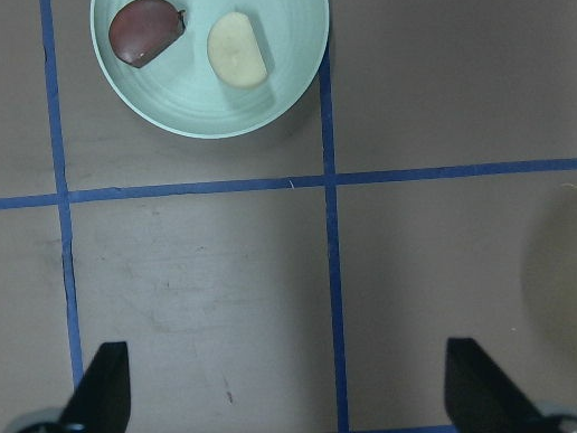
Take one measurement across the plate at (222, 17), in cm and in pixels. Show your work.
Actual size ≈ 19.9 cm
Edge pixels: (91, 17), (328, 17)
Apparent size = 328 − 91 = 237 px
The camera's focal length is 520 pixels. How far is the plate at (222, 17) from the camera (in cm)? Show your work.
Distance = focal length × actual size / apparent size = 520 × 19.9 / 237 = 43.7 cm
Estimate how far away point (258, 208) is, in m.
0.467
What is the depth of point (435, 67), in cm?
45.9
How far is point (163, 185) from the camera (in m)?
0.467
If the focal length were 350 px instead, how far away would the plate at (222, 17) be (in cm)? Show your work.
Distance = focal length × actual size / apparent size = 350 × 19.9 / 237 = 29.4 cm
